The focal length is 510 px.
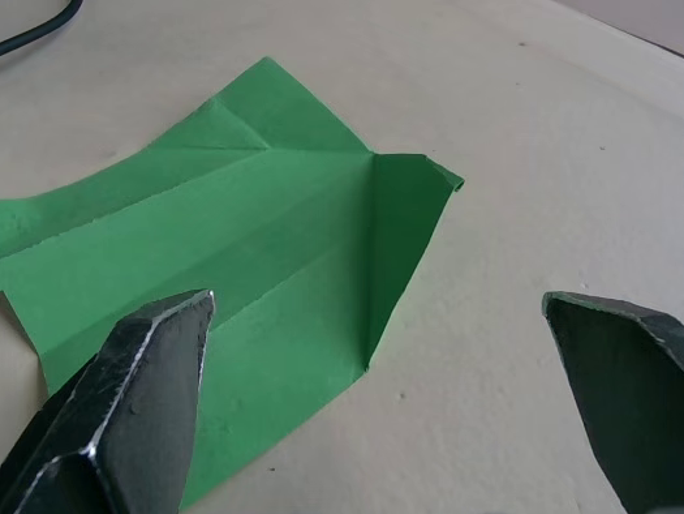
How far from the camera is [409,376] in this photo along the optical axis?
15.1cm

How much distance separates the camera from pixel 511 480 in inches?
5.13

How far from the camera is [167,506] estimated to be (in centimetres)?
7.6

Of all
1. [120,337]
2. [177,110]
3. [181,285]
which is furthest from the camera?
[177,110]

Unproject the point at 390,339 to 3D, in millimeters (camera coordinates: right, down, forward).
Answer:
(15, 26, 160)

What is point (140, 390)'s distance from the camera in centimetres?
6.9

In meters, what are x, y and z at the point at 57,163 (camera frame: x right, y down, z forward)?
(-0.122, -0.040, 0.218)

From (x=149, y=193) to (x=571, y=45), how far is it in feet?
0.74

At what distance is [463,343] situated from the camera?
0.512 feet

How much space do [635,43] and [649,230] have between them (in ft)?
0.47

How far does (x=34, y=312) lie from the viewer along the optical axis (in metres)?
0.17

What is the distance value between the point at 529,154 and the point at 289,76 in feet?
0.39

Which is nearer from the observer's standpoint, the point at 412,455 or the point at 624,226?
the point at 412,455

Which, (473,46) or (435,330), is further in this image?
(473,46)

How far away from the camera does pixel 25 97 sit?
24.7 cm

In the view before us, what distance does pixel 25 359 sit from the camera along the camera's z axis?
0.16 metres

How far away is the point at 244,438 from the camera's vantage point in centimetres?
14.2

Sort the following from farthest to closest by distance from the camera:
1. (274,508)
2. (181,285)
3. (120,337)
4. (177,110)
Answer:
(177,110), (181,285), (274,508), (120,337)

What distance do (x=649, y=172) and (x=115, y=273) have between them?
207mm

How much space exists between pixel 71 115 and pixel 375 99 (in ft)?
0.47

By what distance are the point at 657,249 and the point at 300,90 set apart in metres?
0.16

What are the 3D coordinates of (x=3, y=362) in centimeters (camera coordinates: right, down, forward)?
(-10.6, 3.3, 16.1)
